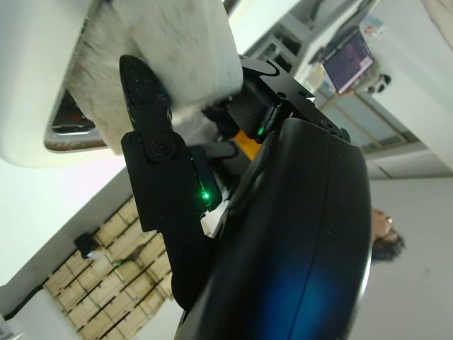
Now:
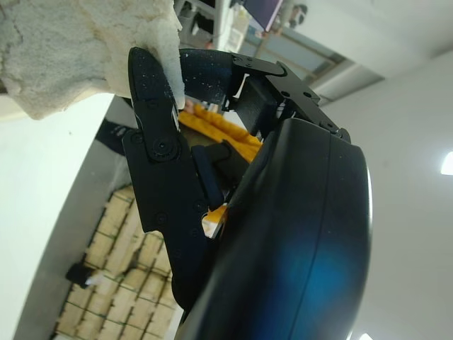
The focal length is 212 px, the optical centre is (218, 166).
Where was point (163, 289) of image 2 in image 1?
[148, 293]
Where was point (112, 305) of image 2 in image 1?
[99, 286]
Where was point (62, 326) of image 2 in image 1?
[50, 282]
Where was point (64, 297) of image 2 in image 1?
[64, 258]
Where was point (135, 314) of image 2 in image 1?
[114, 304]
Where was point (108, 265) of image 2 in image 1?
[112, 247]
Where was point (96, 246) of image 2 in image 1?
[111, 225]
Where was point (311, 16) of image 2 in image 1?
[392, 88]
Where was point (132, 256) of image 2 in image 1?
[135, 249]
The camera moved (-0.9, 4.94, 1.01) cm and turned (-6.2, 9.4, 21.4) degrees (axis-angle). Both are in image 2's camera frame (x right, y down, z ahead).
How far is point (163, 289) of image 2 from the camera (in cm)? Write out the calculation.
Match in image 1: (148, 293)
Lens distortion: small
Without the rotation = (148, 293) rotated by (6.2, -9.4, -21.4) degrees = (162, 292)
Parallax in y = 292 − 289 = 3 px, too small to triangulate
Depth ≈ 326.5 cm
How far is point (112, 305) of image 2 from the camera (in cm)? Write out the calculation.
Match in image 1: (99, 286)
Lens distortion: small
Without the rotation = (99, 286) rotated by (6.2, -9.4, -21.4) degrees = (111, 308)
Parallax in y = 308 − 305 = 3 px, too small to triangulate
Depth ≈ 303.3 cm
